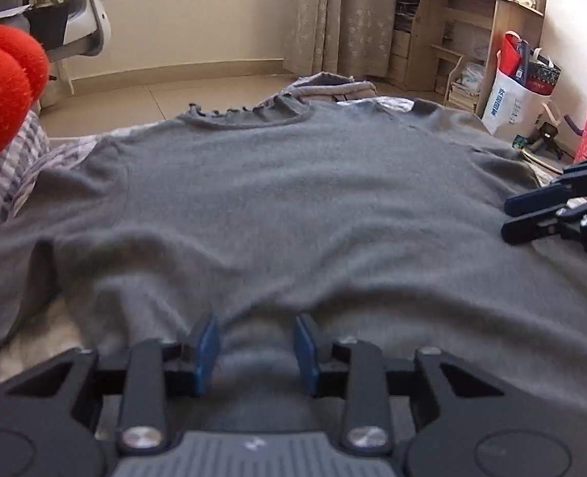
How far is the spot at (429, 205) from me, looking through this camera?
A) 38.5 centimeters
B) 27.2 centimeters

B)

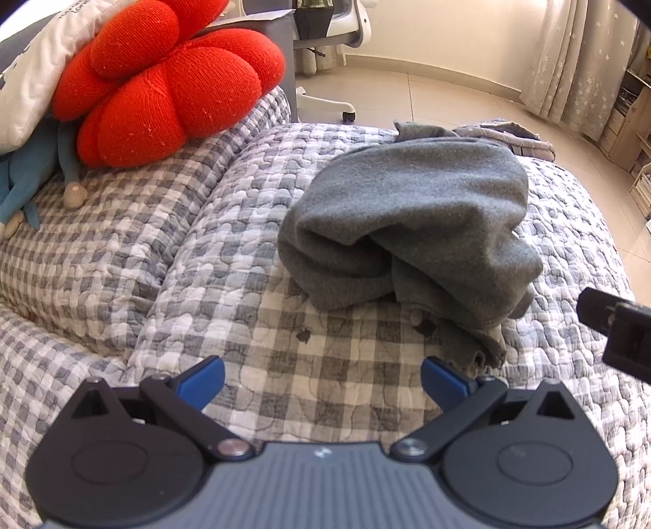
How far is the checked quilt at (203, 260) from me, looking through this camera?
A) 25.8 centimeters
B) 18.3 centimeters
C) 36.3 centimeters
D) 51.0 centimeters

A)

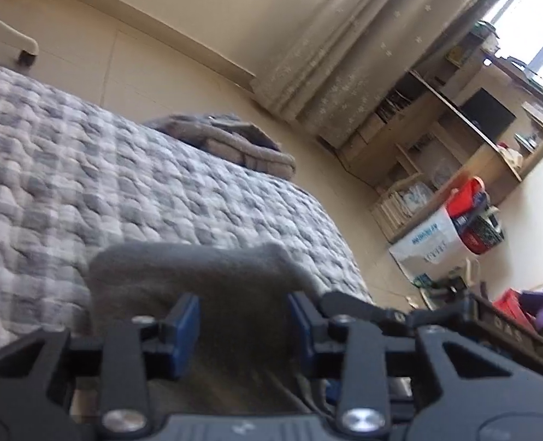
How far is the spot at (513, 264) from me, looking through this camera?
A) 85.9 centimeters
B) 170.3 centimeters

B)

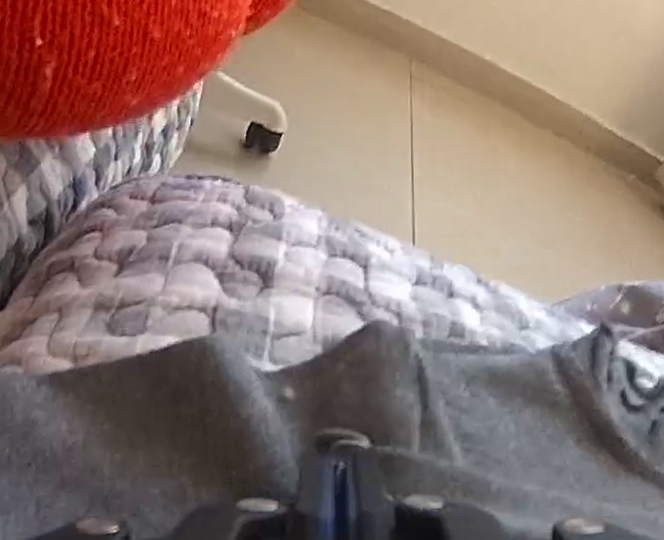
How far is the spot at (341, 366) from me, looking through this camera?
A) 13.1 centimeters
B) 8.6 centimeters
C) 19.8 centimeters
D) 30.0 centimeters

C)

